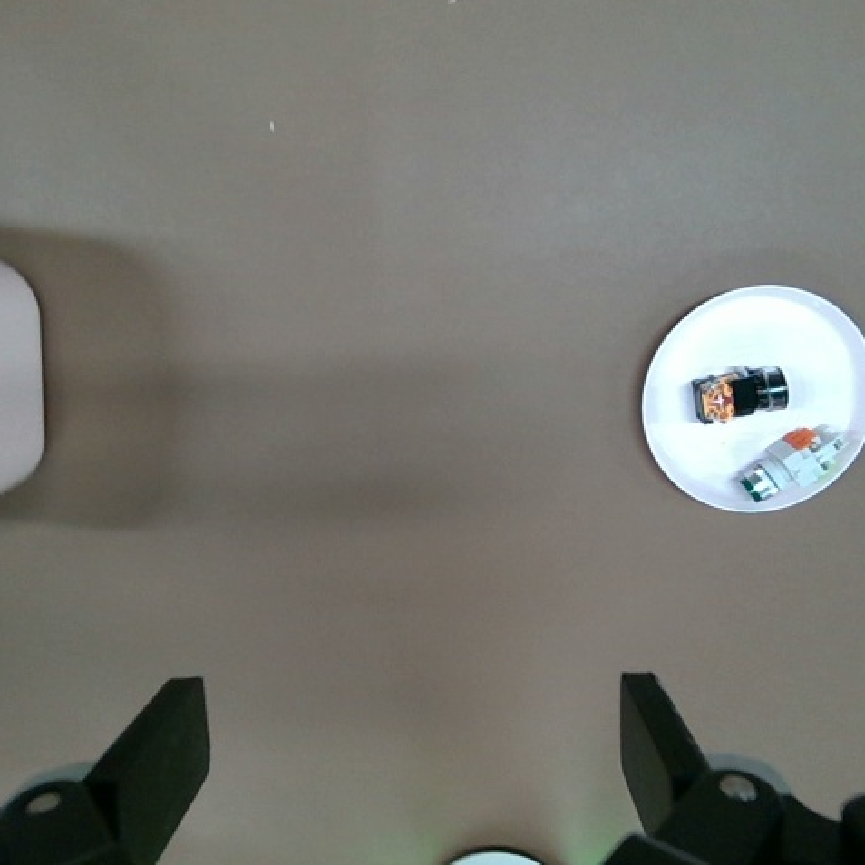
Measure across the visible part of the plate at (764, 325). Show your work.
Actual size ≈ 18.3 cm
Opposite edges: (759, 285), (759, 512)
Size in the image = 512 - 285 = 227 px
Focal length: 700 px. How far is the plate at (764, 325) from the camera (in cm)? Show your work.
Distance from the camera = focal length · actual size / size in the image = 700 · 18.3 / 227 = 56.4 cm
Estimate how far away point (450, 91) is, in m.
0.54
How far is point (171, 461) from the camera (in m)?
0.62
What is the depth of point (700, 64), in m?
0.52
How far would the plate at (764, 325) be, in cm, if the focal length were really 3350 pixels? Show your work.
Distance from the camera = focal length · actual size / size in the image = 3350 · 18.3 / 227 = 270.1 cm
